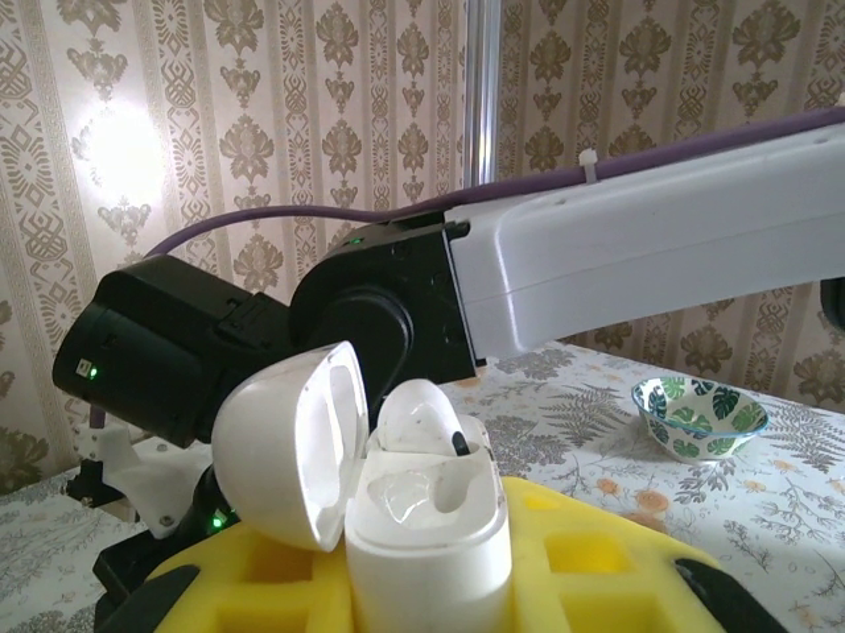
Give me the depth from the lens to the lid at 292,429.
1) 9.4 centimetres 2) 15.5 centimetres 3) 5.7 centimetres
3
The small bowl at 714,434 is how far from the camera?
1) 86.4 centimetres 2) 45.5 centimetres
2
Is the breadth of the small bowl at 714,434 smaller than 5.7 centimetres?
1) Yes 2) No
2
